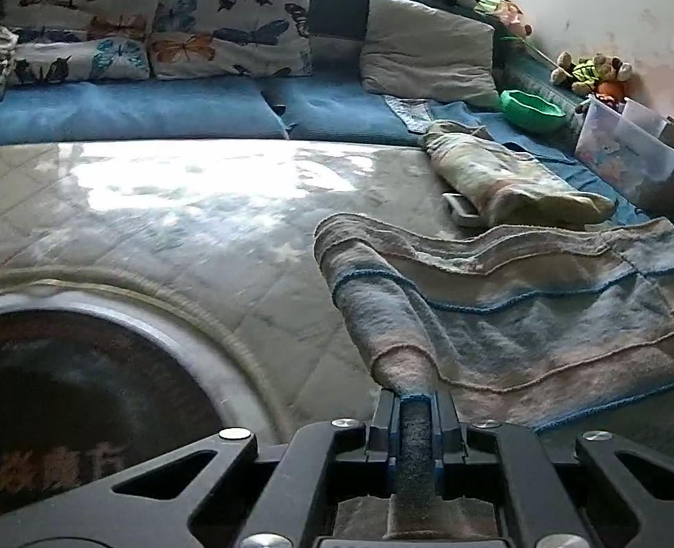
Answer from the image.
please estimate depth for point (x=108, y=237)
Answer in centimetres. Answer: About 35.7 cm.
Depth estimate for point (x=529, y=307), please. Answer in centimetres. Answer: About 20.4 cm.
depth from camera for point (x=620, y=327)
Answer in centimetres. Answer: About 18.9 cm.
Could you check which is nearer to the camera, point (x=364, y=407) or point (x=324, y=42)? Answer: Point (x=364, y=407).
